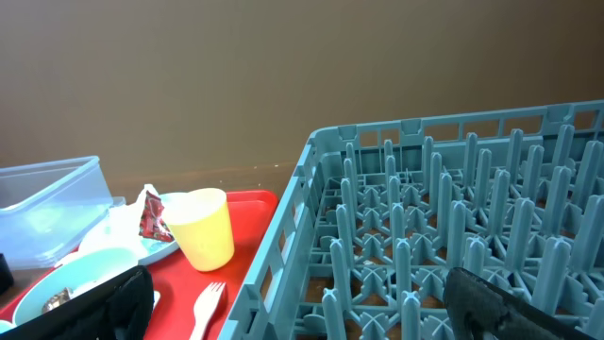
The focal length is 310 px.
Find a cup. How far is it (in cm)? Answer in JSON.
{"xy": [204, 227], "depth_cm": 34.3}
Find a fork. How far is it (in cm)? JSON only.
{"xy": [205, 304], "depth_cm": 32.1}
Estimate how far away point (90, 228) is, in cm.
52.9
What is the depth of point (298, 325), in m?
0.28
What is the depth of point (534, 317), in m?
0.06
